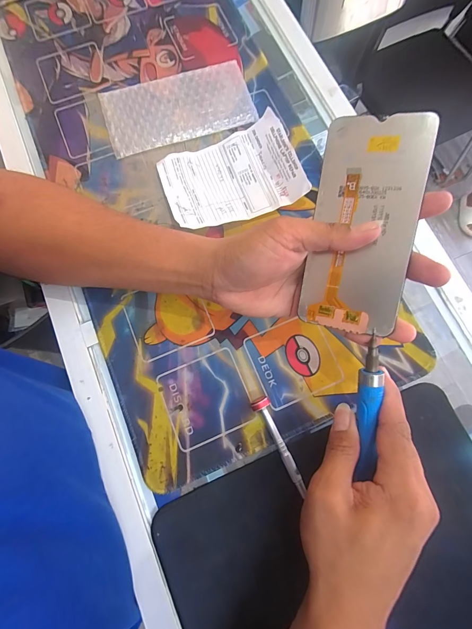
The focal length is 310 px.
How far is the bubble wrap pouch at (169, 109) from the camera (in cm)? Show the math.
Opposite edges: (106, 128), (248, 90)
Real size ≈ 17.4 cm
Size in pixels = √((248 − 106)² + (128 − 90)²) = 147 px
Distance = focal length × real size / size in pixels = 310 × 17.4 / 147 = 36.7 cm
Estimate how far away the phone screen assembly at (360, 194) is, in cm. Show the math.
Opposite edges: (397, 113), (353, 333)
Real size ≈ 16.6 cm
Size in pixels = √((397 − 353)² + (333 − 113)²) = 224 px
Distance = focal length × real size / size in pixels = 310 × 16.6 / 224 = 23.0 cm
